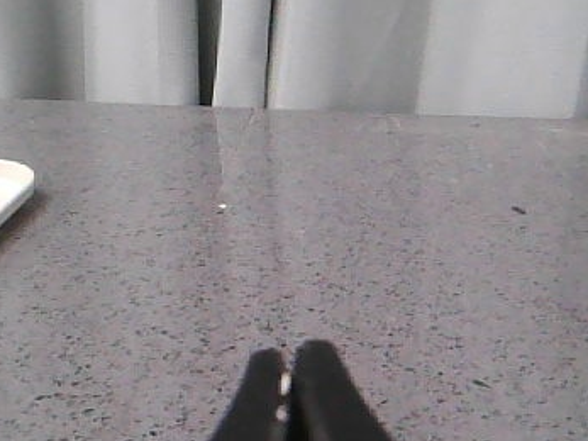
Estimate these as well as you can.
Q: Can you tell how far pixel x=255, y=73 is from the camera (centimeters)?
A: ~64.1 cm
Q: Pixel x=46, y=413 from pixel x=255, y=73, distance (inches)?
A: ~15.9 in
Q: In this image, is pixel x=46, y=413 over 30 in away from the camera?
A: no
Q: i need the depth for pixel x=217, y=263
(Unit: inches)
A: ~15.5 in
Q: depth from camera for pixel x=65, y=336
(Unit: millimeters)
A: ~328 mm
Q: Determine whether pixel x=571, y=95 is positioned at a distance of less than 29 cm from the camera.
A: no
